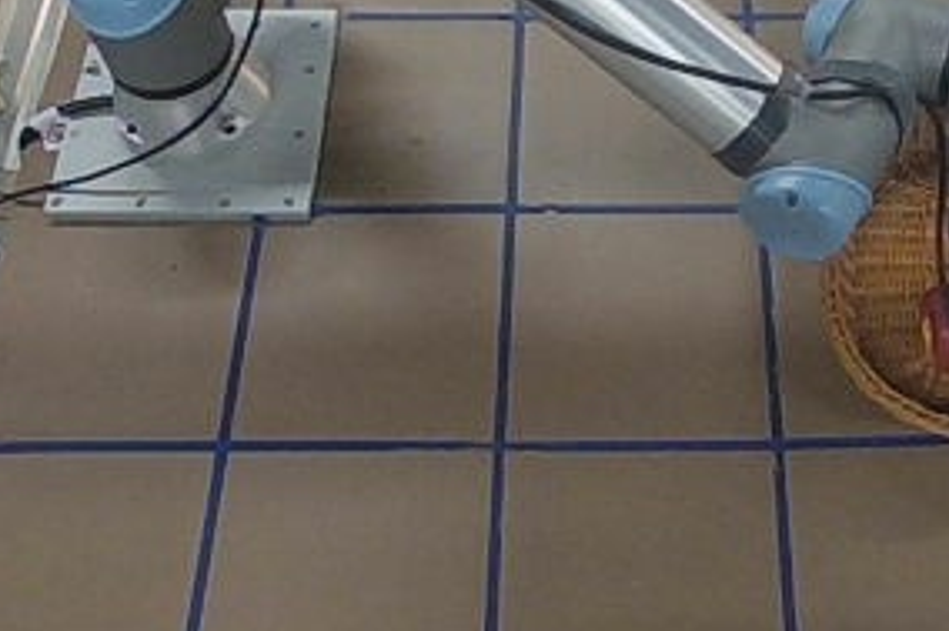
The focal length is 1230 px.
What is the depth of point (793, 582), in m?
1.005
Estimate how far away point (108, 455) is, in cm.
106.1
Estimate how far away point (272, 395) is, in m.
1.088
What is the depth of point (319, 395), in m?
1.089
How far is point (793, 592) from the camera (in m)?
1.000
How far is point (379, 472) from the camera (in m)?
1.054
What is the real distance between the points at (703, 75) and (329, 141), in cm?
57.5
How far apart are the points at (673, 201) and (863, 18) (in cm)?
38.7
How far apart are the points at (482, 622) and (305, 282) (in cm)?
36.4
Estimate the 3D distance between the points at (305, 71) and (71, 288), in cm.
30.9
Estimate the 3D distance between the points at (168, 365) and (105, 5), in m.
0.317
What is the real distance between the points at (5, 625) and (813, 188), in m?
0.738
